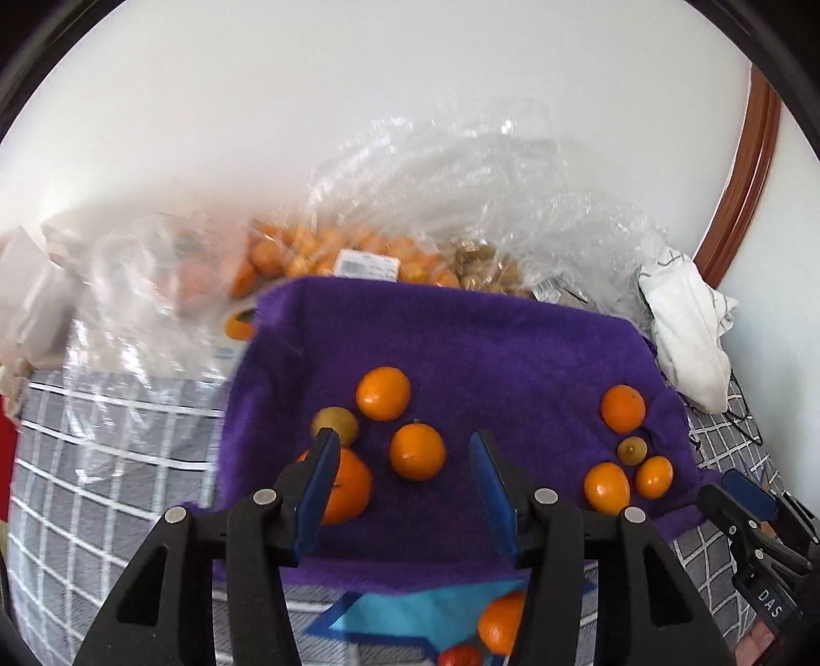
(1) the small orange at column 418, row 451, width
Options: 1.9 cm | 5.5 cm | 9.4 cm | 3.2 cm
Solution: 3.2 cm
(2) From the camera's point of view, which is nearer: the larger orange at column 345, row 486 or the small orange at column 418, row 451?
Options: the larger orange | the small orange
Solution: the larger orange
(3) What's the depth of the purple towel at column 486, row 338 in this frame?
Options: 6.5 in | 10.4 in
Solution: 10.4 in
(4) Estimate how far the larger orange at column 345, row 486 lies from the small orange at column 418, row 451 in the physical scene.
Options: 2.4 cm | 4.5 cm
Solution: 4.5 cm
